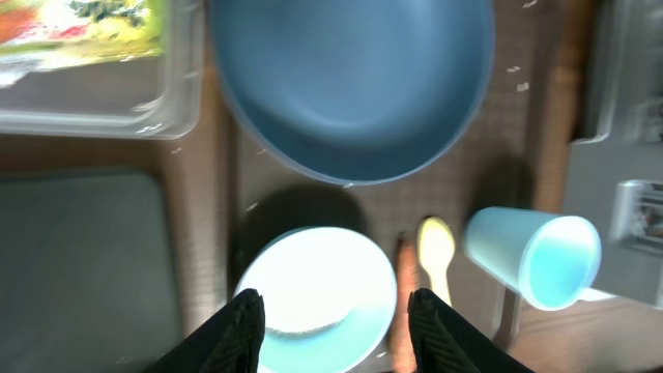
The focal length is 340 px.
The depth of the spot at pixel (477, 140) is 320 mm.
Of the spot at pixel (122, 300) and the spot at pixel (489, 315), the more remote from the camera is the spot at pixel (489, 315).
From where the picture was taken, the spot at pixel (37, 127) is about 216 mm away.
The photo places the spot at pixel (442, 319) at a depth of 73 mm.
The camera's distance to the spot at pixel (241, 152) comes out to 257 mm.
The segment joining the spot at pixel (477, 140) and the spot at pixel (281, 245) has a length of 211 mm.
The depth at the spot at pixel (281, 245) is 235 mm.
